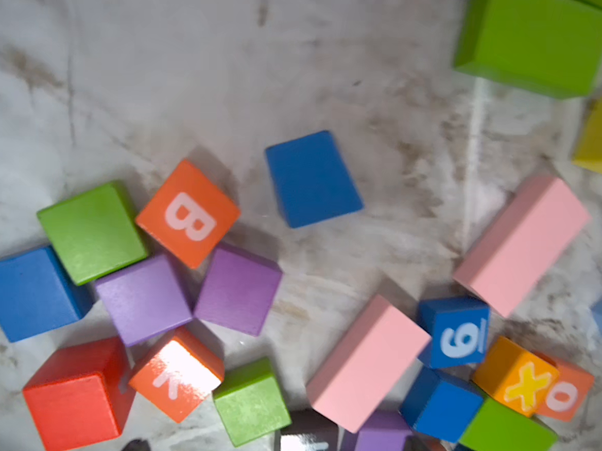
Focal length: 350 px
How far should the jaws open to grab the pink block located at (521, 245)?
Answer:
I'd say 3.4 cm.
